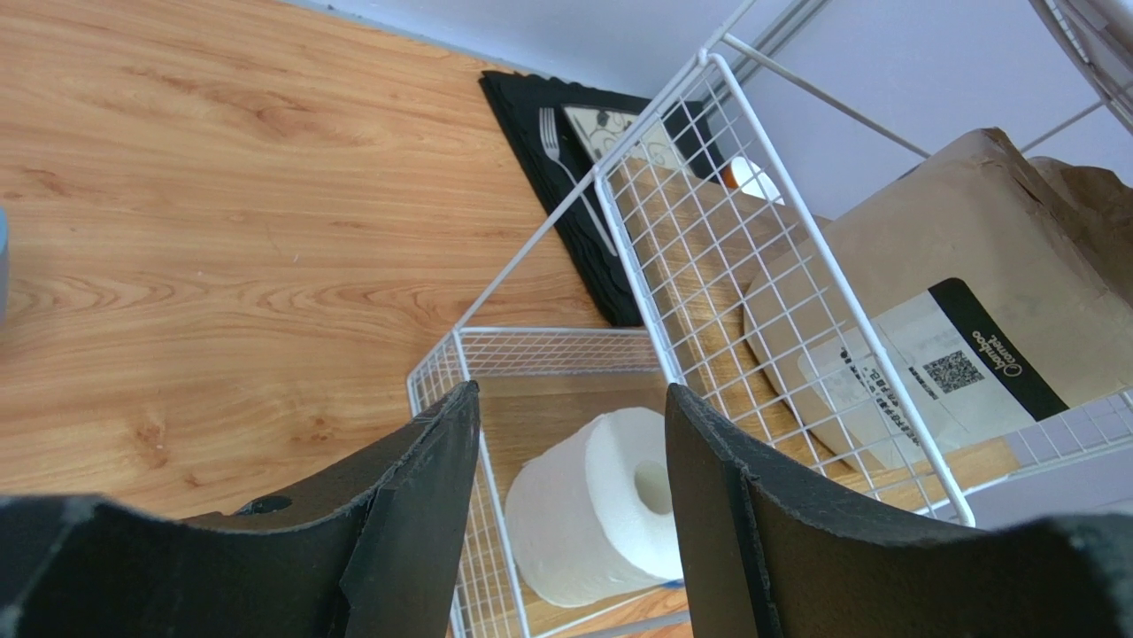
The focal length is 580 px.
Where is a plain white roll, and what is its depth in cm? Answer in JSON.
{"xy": [588, 508], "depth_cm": 34.1}
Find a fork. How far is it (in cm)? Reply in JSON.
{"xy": [549, 129], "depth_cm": 68.5}
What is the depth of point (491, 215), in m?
0.578
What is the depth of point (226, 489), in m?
0.331
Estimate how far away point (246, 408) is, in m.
0.358
